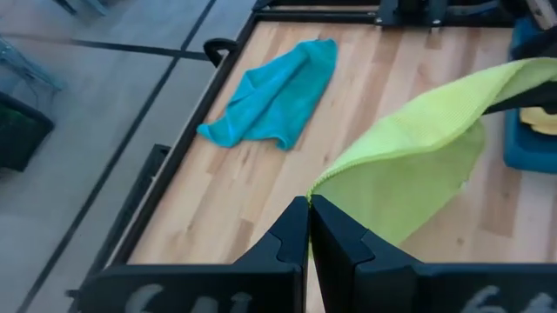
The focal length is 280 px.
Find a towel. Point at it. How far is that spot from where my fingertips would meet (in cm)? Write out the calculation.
Where the fingertips would meet: pixel (307, 208), depth ~ 11.0 cm
Towel: pixel (281, 88), depth ~ 59.0 cm
Ahead = object depth - fingertip depth = 59.0 - 11.0 = 48.0 cm
Right of the fingertips ~ -0.9 cm
Down from the fingertips ~ -16.8 cm
Total distance = sqrt(ahead**2 + right**2 + down**2) = sqrt(48.0**2 + (-0.9)**2 + (-16.8)**2) = 50.9 cm
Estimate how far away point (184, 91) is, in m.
2.031
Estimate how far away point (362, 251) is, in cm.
6.3
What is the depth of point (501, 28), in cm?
49.9
